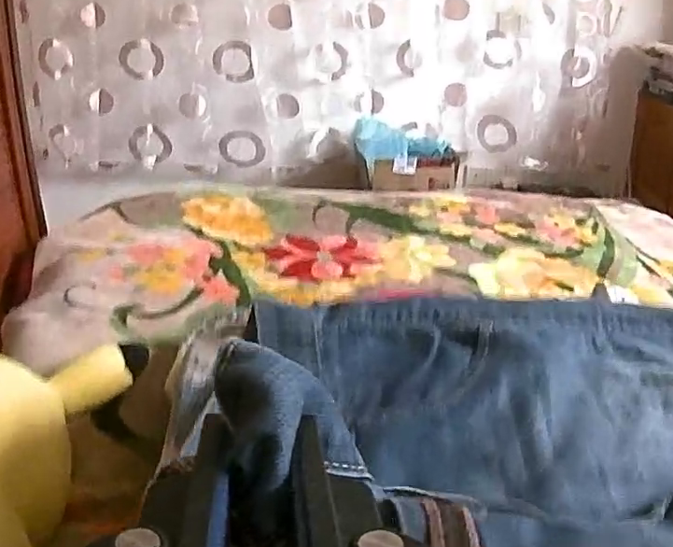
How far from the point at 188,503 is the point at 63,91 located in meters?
2.032

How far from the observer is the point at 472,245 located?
1.195 meters

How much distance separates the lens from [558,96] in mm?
1949

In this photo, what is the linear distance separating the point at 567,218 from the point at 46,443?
4.169 ft

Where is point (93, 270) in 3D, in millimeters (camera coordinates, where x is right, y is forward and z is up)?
(-393, 884, 7)

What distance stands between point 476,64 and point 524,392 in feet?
5.884

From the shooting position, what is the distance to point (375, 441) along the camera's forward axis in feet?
1.041

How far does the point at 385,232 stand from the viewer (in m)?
1.220

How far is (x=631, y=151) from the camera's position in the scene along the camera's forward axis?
82.19 inches

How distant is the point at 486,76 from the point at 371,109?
0.435m

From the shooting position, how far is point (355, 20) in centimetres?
181.0

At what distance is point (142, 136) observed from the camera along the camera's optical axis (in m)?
1.893

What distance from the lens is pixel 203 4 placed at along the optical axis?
1.714 metres

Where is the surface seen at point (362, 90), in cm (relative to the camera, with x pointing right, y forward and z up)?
(10.0, 192.8, 63.1)

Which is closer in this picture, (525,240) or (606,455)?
(606,455)

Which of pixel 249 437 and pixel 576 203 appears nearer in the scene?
pixel 249 437

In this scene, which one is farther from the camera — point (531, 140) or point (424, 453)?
point (531, 140)

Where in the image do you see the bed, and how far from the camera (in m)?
(369, 245), 1.170 m
